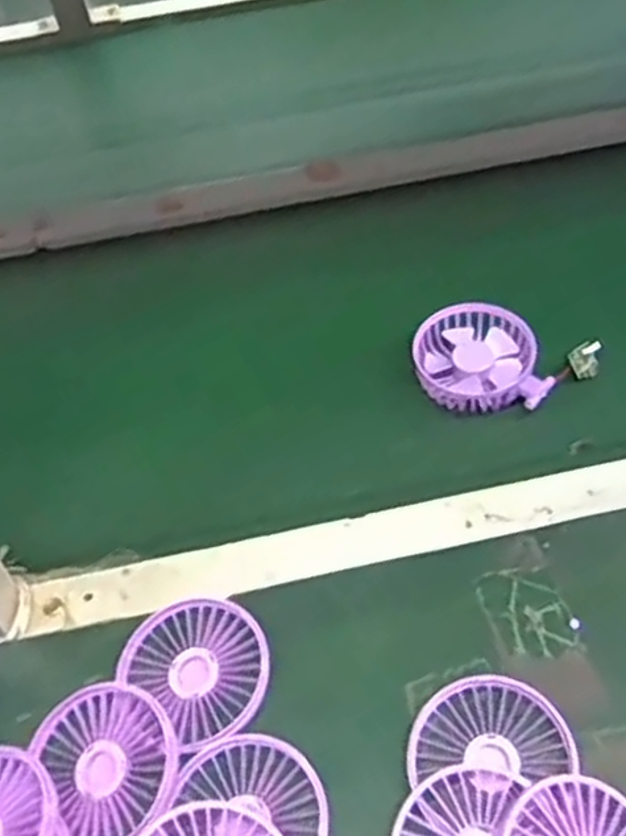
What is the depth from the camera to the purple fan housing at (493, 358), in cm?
67.8
